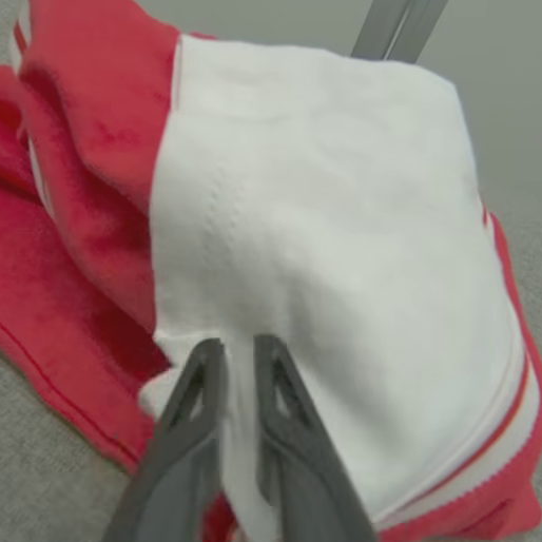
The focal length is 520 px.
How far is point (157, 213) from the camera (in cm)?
9.7
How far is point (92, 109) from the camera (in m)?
0.116
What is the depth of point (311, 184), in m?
0.103
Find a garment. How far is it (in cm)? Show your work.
Location: (47, 173)
Edges: (99, 447), (227, 42)
Size in the image = √((227 − 99)² + (447 − 42)²) = 425 px
True size ≈ 10.7 cm
Depth = focal length × true size / size in the image = 520 × 10.7 / 425 = 13.1 cm
